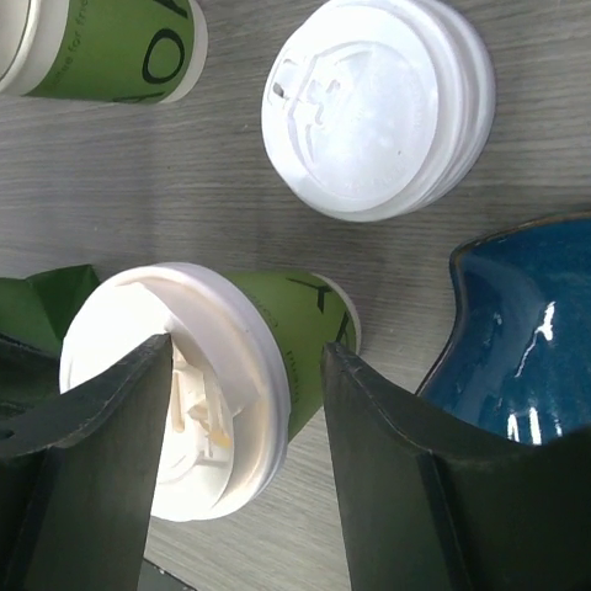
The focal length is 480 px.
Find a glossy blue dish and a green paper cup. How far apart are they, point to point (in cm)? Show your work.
Glossy blue dish: pixel (543, 357), depth: about 18.4 cm
Green paper cup: pixel (250, 333), depth: about 14.2 cm
Gap in the image plane: about 11.3 cm
Depth gap = 18.4 - 14.2 = 4.2 cm
Total distance = sqrt(gap in the image plane^2 + depth gap^2) = sqrt(11.3^2 + 4.2^2) = 12.1 cm
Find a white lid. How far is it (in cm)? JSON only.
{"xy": [349, 116], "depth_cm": 19.4}
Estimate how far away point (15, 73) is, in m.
0.182
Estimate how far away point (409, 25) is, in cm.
17.2
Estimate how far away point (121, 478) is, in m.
0.092
